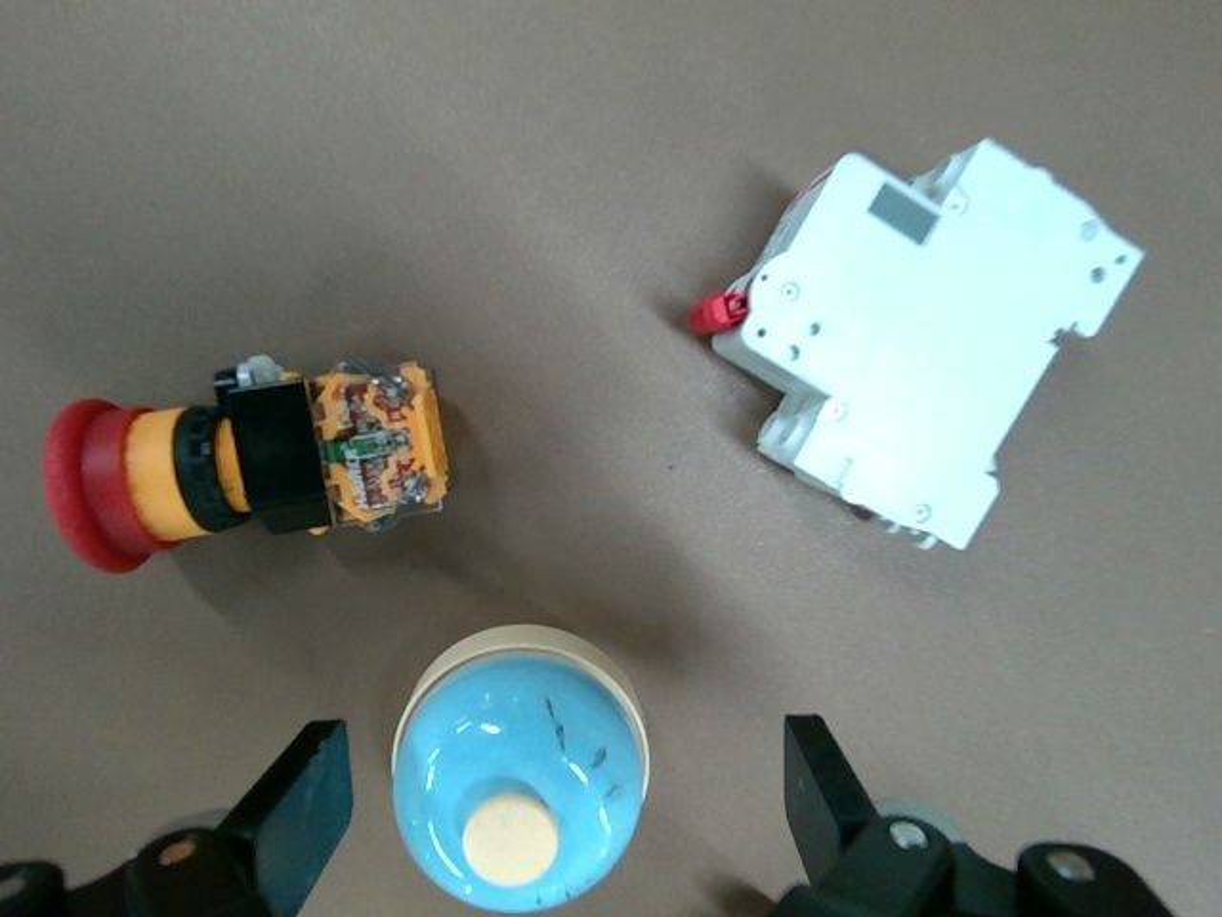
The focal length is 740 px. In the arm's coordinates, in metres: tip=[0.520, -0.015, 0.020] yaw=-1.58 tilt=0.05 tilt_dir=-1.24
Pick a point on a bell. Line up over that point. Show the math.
Bell: pixel (520, 784)
Where the gripper would land: (566, 730)
Error right in the image ≈ -0.009 m
Error up in the image ≈ -0.007 m
Image right, in the arm's axes = (cos(yaw), sin(yaw)) = (cos(-1.58), sin(-1.58)) = (-0.009, -1.000)
Image up, in the arm's axes = (-sin(yaw), cos(yaw)) = (1.000, -0.009)
Move = error right × image right + error up × image up = -0.009 × (-0.009, -1.000) + (-0.007) × (1.000, -0.009) = (-0.007, 0.009) m
Goal = tip + move = (0.520, -0.015) + (-0.007, 0.009) = (0.513, -0.006) m
Distance to move = √((-0.007)² + 0.009²) = 0.011 m
Lined up already (within 0.02 m)? 0.011 < 0.02, so yes
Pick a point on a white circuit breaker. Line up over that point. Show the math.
White circuit breaker: pixel (930, 339)
Where the gripper would land: (566, 730)
Error right in the image ≈ 0.077 m
Error up in the image ≈ 0.085 m
Image right, in the arm's axes = (cos(yaw), sin(yaw)) = (cos(-1.58), sin(-1.58)) = (-0.009, -1.000)
Image up, in the arm's axes = (-sin(yaw), cos(yaw)) = (1.000, -0.009)
Move = error right × image right + error up × image up = 0.077 × (-0.009, -1.000) + 0.085 × (1.000, -0.009) = (0.084, -0.078) m
Goal = tip + move = (0.520, -0.015) + (0.084, -0.078) = (0.604, -0.093) m
Distance to move = √(0.084² + (-0.078)²) = 0.115 m
Lined up already (within 0.02 m)? 0.115 ≥ 0.02, so no
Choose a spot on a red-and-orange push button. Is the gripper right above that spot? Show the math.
Red-and-orange push button: pixel (239, 463)
Where the gripper would land: (566, 730)
Error right in the image ≈ -0.066 m
Error up in the image ≈ 0.061 m
Image right, in the arm's axes = (cos(yaw), sin(yaw)) = (cos(-1.58), sin(-1.58)) = (-0.009, -1.000)
Image up, in the arm's axes = (-sin(yaw), cos(yaw)) = (1.000, -0.009)
Move = error right × image right + error up × image up = -0.066 × (-0.009, -1.000) + 0.061 × (1.000, -0.009) = (0.062, 0.065) m
Goal = tip + move = (0.520, -0.015) + (0.062, 0.065) = (0.582, 0.050) m
Distance to move = √(0.062² + 0.065²) = 0.090 m
Lined up (within 0.02 m)? 0.090 ≥ 0.02, so no
